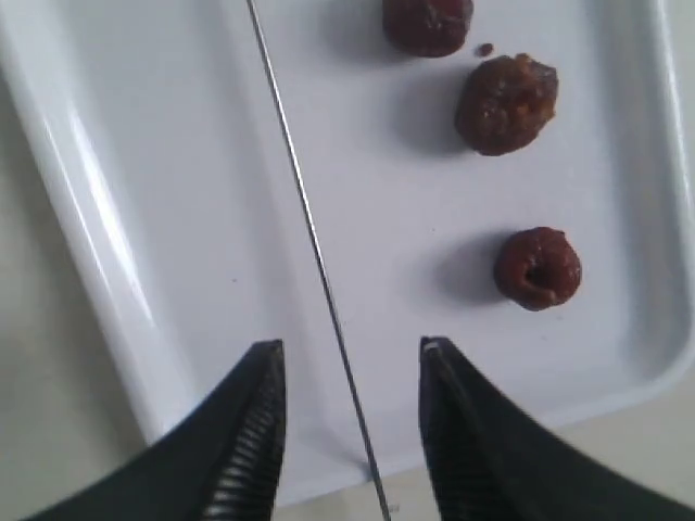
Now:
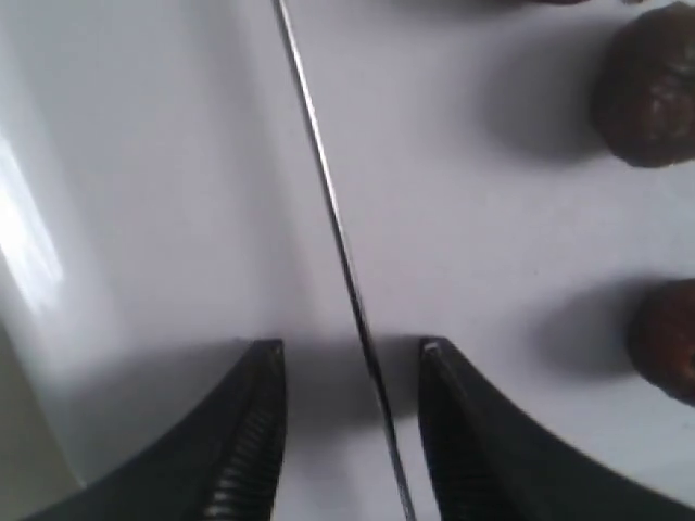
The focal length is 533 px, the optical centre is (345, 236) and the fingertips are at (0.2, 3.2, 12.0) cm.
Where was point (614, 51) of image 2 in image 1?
[468, 84]
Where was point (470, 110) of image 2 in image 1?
[384, 124]
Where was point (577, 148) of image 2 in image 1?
[450, 146]
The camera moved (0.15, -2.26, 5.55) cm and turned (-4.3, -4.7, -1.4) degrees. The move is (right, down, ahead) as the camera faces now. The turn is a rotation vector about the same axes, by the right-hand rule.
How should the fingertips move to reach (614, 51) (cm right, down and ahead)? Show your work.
Match in image 1: (468, 84)
Lens distortion: small
With the camera's turn undone = (468, 84) rotated by (4.3, 4.7, 1.4) degrees = (523, 39)
Shift in x = 523 - 614 = -91 px
Pixels from centre = 523 - 345 = 178 px
Depth = (focal length · move right - pixels from centre · move ahead) / shift = (533 · 0.15 - 178 · 5.55) / (-91) = (79.95 - 987.9) / (-91) = -907.95 / (-91) = 10.0 cm
Right of the camera = (x - centre x) · depth / focal length = (614 - 345) · 10.0 / 533 = 5.0 cm
Down from the camera = (y - centre y) · depth / focal length = (51 - 236) · 10.0 / 533 = -3.5 cm
Offset = (right, down, depth) - fingertips = (5.0, -3.5, 10.0) - (0.2, 3.2, 12.0) = (4.8, -6.7, -2.0) cm
Would closing now pinch that exact spot? no
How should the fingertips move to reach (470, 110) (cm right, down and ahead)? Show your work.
Match in image 1: (384, 124)
Lens distortion: small
With the camera's turn undone = (384, 124) rotated by (4.3, 4.7, 1.4) degrees = (433, 82)
Shift in x = 433 - 470 = -37 px
Pixels from centre = 433 - 345 = 88 px
Depth = (focal length · move right - pixels from centre · move ahead) / shift = (533 · 0.15 - 88 · 5.55) / (-37) = (79.95 - 488.4) / (-37) = -408.45 / (-37) = 11.0 cm
Right of the camera = (x - centre x) · depth / focal length = (470 - 345) · 11.0 / 533 = 2.6 cm
Down from the camera = (y - centre y) · depth / focal length = (110 - 236) · 11.0 / 533 = -2.6 cm
Offset = (right, down, depth) - fingertips = (2.6, -2.6, 11.0) - (0.2, 3.2, 12.0) = (2.4, -5.8, -1.0) cm
Would closing now pinch that exact spot? no
